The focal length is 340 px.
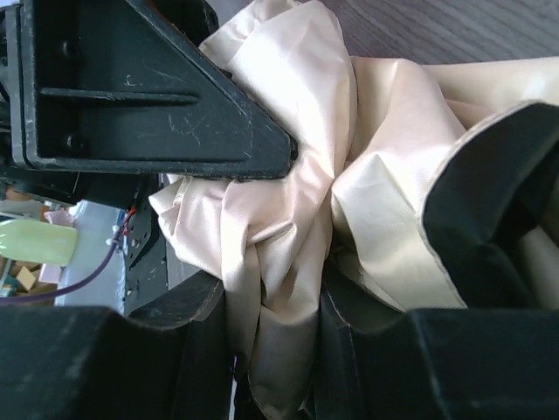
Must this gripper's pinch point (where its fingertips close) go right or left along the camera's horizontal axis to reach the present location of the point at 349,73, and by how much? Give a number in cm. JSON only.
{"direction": "right", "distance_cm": 2.4}

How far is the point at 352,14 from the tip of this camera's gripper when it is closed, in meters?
0.152

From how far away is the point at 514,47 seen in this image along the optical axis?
0.124 metres

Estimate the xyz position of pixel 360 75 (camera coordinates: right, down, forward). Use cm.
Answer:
(2.7, -4.6, 11.6)

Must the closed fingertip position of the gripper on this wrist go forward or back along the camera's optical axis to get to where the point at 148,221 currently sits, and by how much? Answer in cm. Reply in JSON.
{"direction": "forward", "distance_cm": 21.8}

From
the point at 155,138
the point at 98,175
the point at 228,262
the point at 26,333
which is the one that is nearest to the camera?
the point at 26,333

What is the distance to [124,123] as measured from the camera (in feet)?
0.385

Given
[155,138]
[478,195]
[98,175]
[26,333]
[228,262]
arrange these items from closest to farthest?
[26,333] → [478,195] → [228,262] → [155,138] → [98,175]

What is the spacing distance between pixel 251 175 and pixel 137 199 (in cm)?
34.4

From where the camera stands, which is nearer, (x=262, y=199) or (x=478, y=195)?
(x=478, y=195)

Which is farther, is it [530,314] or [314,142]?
[314,142]

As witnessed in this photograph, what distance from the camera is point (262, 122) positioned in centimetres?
10.8

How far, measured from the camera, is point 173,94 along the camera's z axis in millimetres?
115

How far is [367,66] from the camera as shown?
0.380 feet

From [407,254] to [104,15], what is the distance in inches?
4.93

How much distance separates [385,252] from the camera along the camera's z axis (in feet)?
0.304

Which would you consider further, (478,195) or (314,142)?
(314,142)

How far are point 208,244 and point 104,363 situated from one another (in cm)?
7.4

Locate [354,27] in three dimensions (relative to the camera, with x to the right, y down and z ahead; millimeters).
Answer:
(43, -106, 198)

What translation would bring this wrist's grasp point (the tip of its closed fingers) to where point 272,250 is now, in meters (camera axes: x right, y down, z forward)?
(0.001, -0.006, -0.052)

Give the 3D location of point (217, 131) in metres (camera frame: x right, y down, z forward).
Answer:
(-0.021, -0.026, 0.112)

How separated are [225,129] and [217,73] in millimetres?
19

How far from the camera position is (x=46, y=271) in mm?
776

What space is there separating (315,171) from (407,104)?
3.2cm

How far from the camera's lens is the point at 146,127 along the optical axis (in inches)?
4.60

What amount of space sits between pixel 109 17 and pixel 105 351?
0.124m

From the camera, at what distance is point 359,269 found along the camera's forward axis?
0.109 metres
